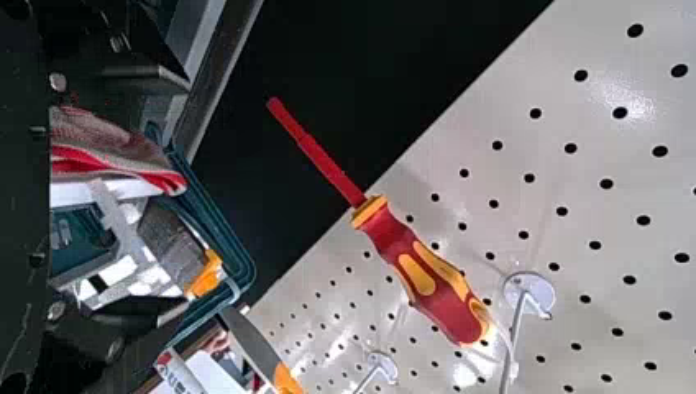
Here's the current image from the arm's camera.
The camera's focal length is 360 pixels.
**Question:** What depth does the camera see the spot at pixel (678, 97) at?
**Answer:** 7.1 in.

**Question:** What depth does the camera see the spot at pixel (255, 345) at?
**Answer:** 11.4 in.

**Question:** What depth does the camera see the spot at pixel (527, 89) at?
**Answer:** 8.4 in.

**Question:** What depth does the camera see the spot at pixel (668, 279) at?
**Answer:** 8.4 in.

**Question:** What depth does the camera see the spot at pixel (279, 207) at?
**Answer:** 18.7 in.

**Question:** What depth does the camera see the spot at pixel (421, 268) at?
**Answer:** 7.9 in.

